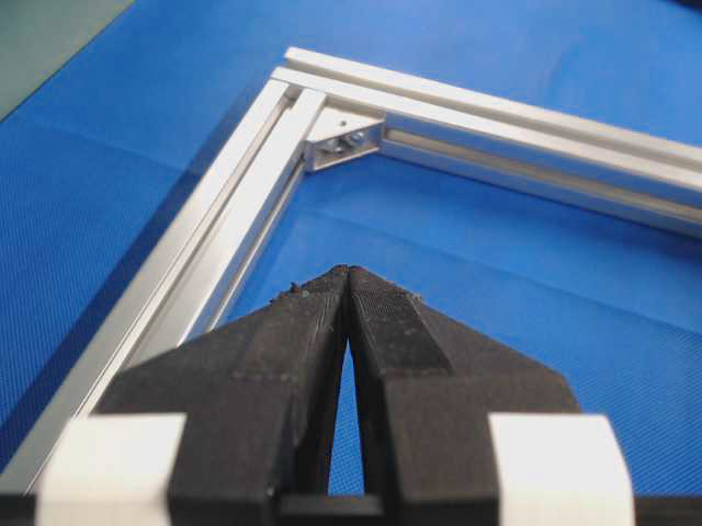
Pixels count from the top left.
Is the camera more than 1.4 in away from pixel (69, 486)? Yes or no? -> yes
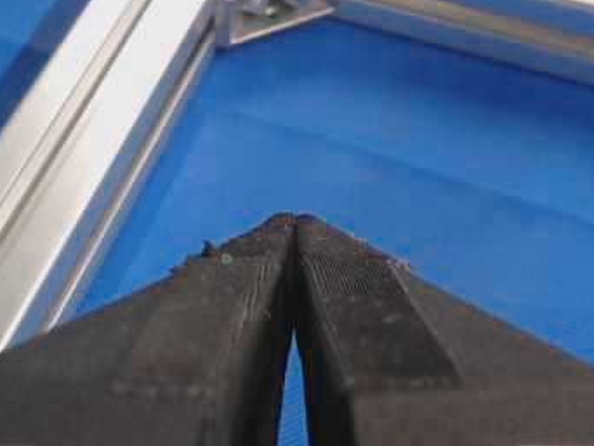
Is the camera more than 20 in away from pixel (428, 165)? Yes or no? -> no
